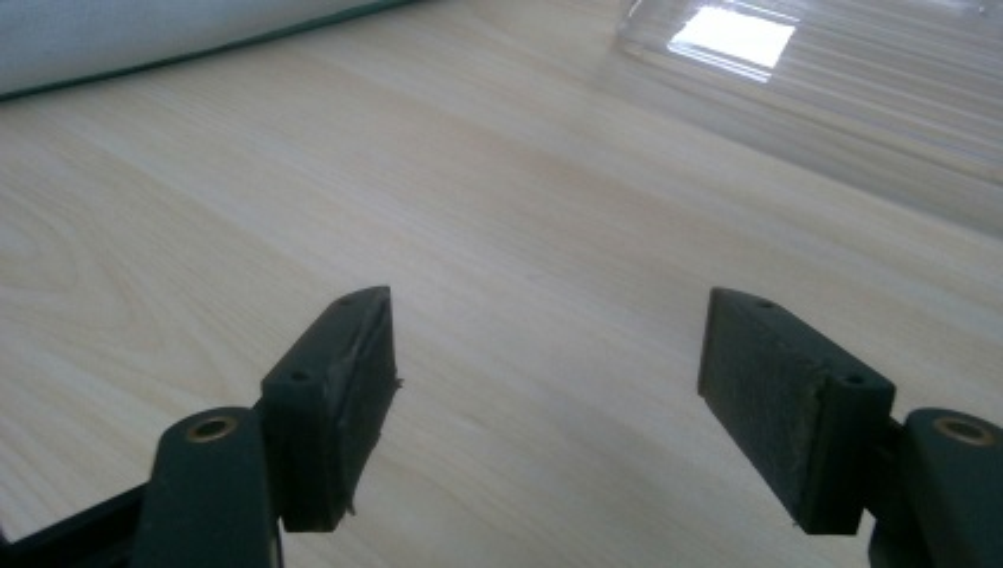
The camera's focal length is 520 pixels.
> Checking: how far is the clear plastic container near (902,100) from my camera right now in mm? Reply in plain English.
The clear plastic container near (902,100) sits about 186 millimetres away.
